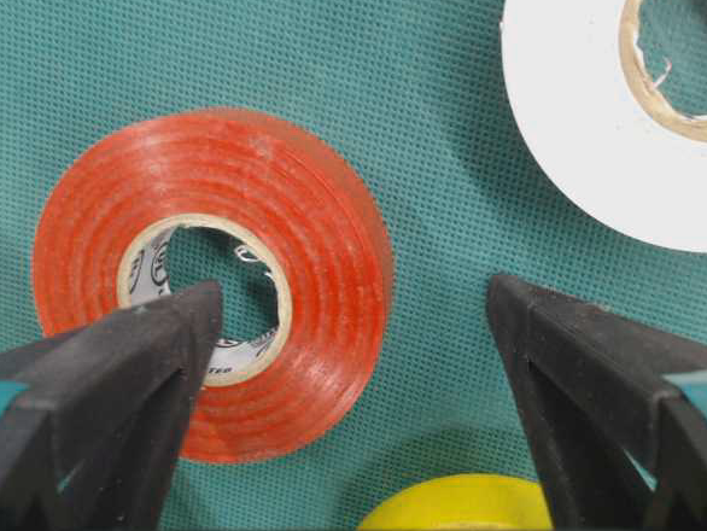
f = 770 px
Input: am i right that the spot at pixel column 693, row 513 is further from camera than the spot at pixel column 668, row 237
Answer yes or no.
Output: No
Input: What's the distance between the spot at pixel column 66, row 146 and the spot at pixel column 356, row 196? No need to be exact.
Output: 7 centimetres
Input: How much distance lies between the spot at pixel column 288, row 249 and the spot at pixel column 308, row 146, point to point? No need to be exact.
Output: 2 centimetres
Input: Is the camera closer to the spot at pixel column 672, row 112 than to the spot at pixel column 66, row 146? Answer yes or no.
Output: Yes
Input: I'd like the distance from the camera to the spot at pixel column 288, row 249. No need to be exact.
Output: 15 centimetres
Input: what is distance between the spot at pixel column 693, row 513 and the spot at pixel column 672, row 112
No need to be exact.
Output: 7 centimetres
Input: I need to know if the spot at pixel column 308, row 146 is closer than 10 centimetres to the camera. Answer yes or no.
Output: No
